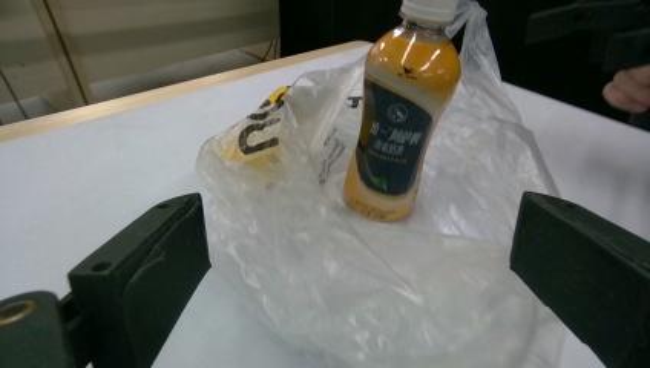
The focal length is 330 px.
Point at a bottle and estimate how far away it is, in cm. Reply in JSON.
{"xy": [399, 121], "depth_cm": 21.1}
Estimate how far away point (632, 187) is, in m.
0.348
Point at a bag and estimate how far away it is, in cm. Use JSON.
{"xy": [368, 282], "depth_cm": 22.9}
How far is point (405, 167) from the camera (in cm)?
23.6
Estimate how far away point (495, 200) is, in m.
0.310
